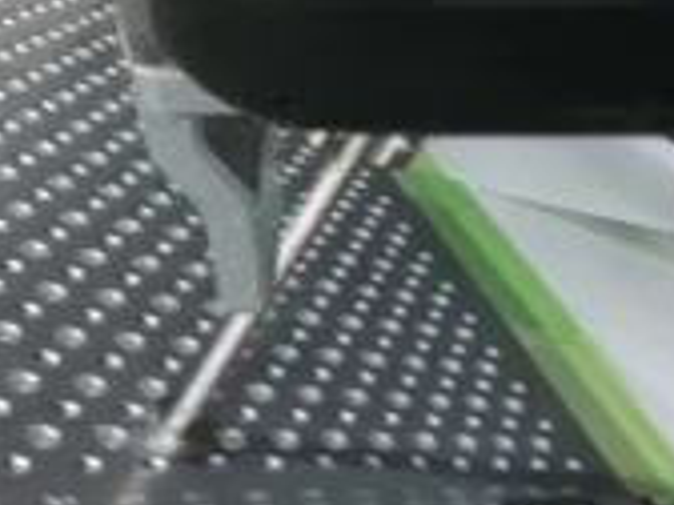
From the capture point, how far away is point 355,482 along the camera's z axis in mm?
378

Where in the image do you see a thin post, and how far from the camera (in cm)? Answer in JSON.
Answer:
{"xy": [230, 342], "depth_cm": 33.2}

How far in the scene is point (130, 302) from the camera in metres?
0.392

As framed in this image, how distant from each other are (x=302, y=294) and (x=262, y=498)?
0.376 feet

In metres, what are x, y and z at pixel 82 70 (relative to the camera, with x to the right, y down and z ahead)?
(-0.105, -0.075, 0.506)

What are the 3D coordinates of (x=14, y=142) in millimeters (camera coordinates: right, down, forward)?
(-114, -39, 435)

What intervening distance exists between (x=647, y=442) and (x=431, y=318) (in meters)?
0.105

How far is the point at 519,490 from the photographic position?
0.421 m

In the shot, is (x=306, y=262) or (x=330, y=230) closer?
(x=306, y=262)

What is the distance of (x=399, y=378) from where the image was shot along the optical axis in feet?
1.445

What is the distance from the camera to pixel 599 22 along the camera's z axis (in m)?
0.084

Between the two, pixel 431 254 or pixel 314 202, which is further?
pixel 431 254

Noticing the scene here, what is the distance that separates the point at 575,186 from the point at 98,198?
0.365 meters

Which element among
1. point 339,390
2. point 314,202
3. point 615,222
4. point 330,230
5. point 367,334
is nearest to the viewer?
point 314,202

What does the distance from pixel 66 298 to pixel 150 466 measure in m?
0.067

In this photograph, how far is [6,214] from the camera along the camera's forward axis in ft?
1.302

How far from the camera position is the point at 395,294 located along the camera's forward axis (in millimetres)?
487

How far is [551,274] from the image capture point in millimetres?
587
